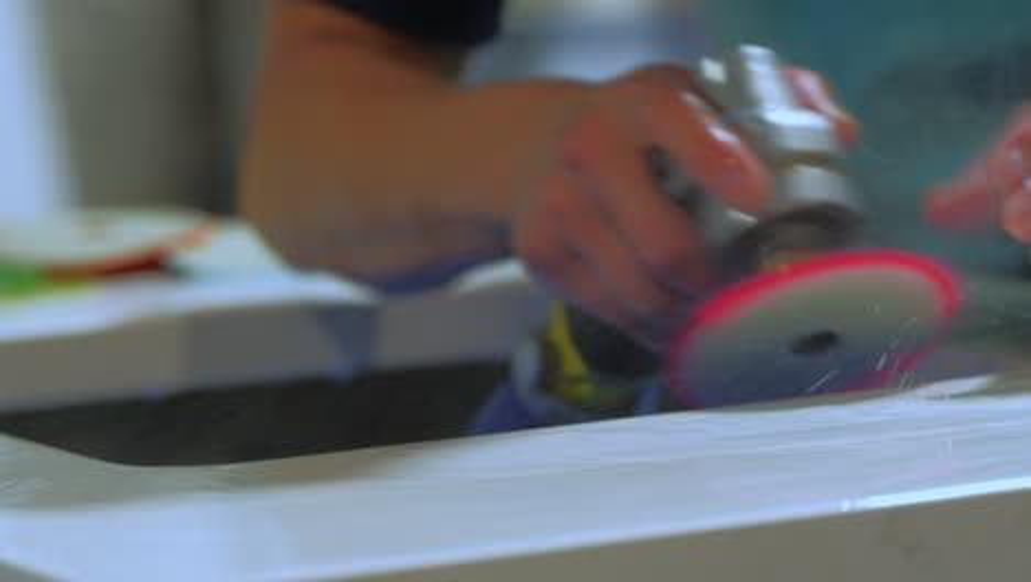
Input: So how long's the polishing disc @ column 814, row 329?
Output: Roughly 4.0 inches
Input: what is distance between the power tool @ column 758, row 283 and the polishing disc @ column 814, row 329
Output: Roughly 0.9 inches
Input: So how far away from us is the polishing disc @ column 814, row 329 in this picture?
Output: Roughly 23.3 inches
